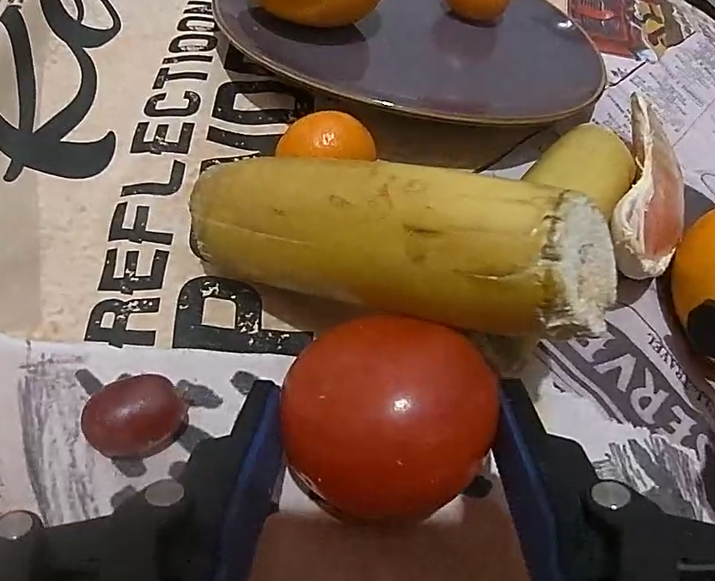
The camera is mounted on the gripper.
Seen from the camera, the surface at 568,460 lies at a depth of 84 millimeters.
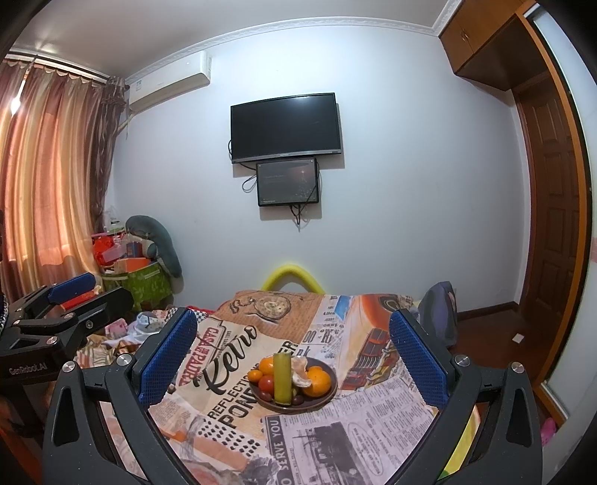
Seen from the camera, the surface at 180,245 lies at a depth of 1677 millimeters.
